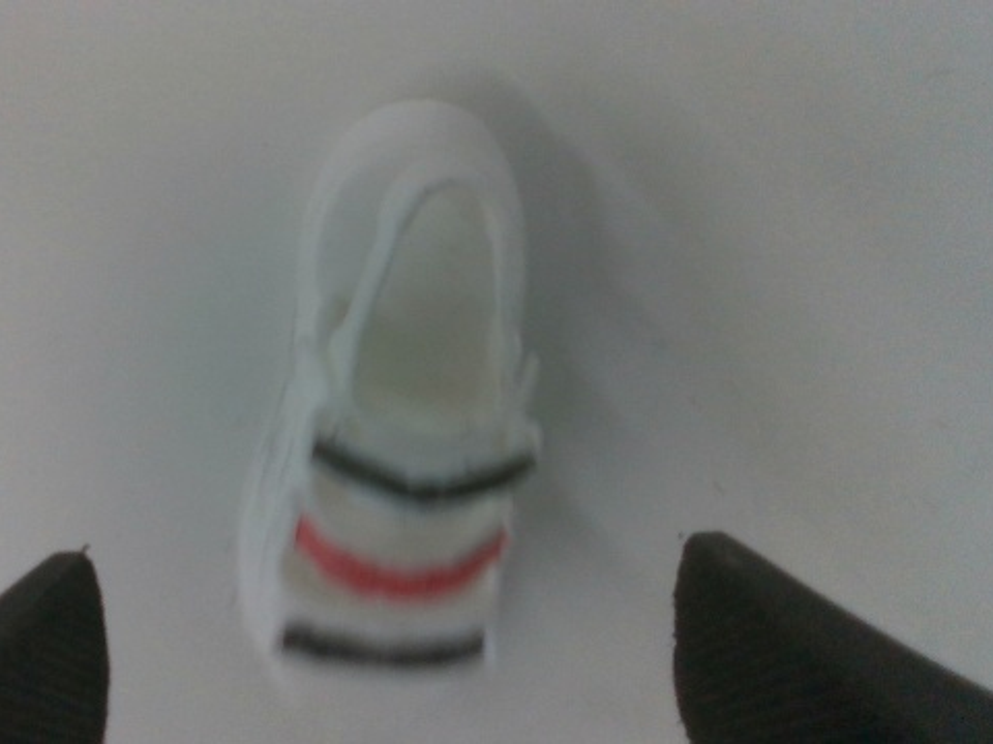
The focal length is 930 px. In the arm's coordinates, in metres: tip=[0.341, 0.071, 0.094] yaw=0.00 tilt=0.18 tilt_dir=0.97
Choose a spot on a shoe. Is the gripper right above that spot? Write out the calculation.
Shoe: at (392, 466)
Spot straight below the gripper: (360, 478)
Gap right in the picture ≈ 0.005 m
Gap up in the picture ≈ 0.002 m
Picture right, in the arm's axes = (cos(yaw), sin(yaw)) = (cos(0.00), sin(0.00)) = (1.000, 0.000)
Picture up, in the arm's axes = (-sin(yaw), cos(yaw)) = (0.000, 1.000)
Move = gap right × picture right + gap up × picture up = 0.005 × (1.000, 0.000) + 0.002 × (0.000, 1.000) = (0.005, 0.002) m
New position = tip + move = (0.341, 0.071) + (0.005, 0.002) = (0.346, 0.073) m
Length of the move = √(0.005² + 0.002²) = 0.005 m
Lined up (within 0.02 m)? 0.005 < 0.02, so yes
